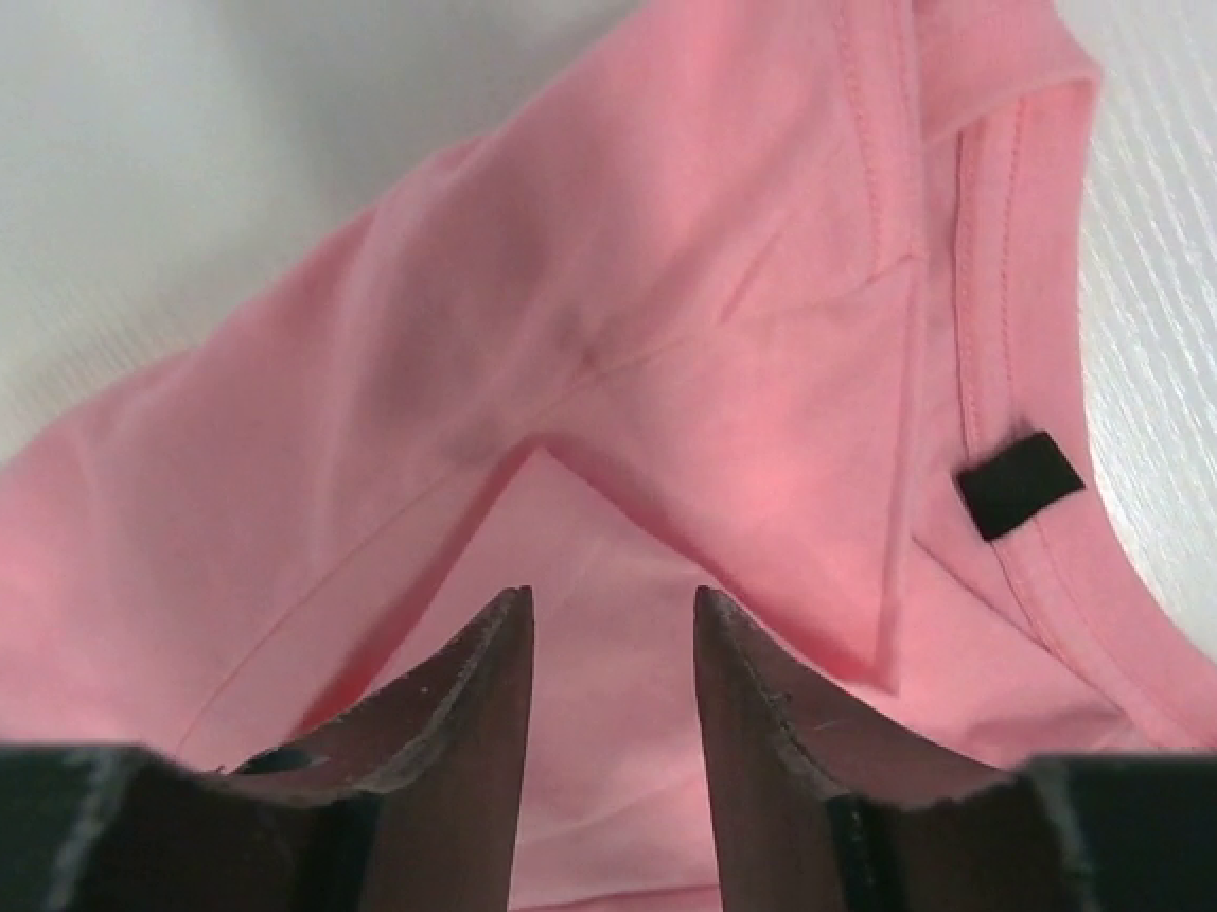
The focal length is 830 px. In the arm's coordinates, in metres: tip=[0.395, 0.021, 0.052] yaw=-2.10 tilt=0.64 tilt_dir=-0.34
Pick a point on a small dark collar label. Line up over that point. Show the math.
Small dark collar label: pixel (1023, 484)
Spot straight below the gripper: (632, 554)
Error right in the picture ≈ 0.080 m
Error up in the picture ≈ 0.018 m
Picture right, in the arm's axes = (cos(yaw), sin(yaw)) = (cos(-2.10), sin(-2.10)) = (-0.505, -0.863)
Picture up, in the arm's axes = (-sin(yaw), cos(yaw)) = (0.863, -0.505)
Move = error right × picture right + error up × picture up = 0.080 × (-0.505, -0.863) + 0.018 × (0.863, -0.505) = (-0.025, -0.078) m
Goal = tip + move = (0.395, 0.021) + (-0.025, -0.078) = (0.370, -0.057) m
Distance to move = √((-0.025)² + (-0.078)²) = 0.082 m
Lined up before moving (within 0.02 m)? 0.082 ≥ 0.02, so no
